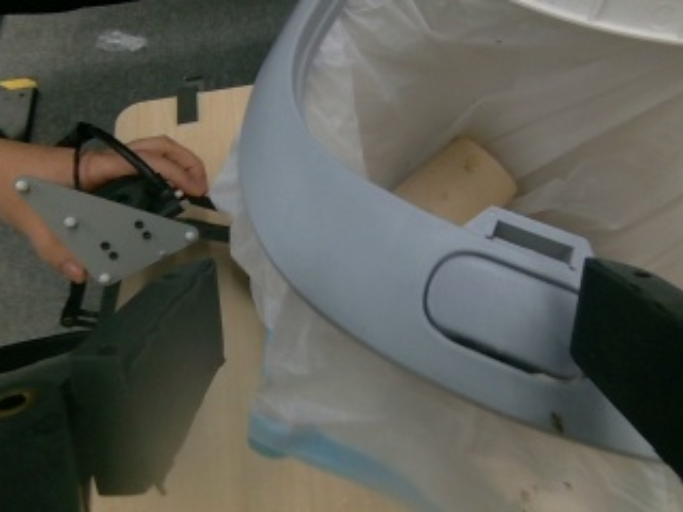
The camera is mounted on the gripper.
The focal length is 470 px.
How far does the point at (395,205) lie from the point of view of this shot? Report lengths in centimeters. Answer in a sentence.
Along the camera's viewing axis, the point at (395,205) is 11.6 cm out.

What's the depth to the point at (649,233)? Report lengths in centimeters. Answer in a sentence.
The distance from the camera to the point at (649,233) is 25.6 cm.

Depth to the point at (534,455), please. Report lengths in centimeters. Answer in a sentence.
The point at (534,455) lies at roughly 11.9 cm from the camera.

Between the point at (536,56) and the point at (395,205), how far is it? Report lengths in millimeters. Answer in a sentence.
The point at (395,205) and the point at (536,56) sit about 155 mm from each other.

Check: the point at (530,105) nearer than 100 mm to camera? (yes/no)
no

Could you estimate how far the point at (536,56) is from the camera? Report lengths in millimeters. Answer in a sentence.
The depth of the point at (536,56) is 218 mm.

